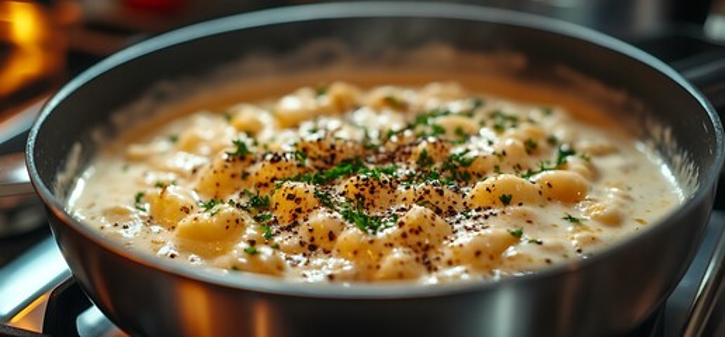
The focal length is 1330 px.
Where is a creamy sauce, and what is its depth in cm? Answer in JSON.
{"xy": [377, 187], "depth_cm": 48.4}
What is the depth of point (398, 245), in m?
0.447
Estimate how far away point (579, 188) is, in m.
0.490
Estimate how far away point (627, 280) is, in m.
0.400
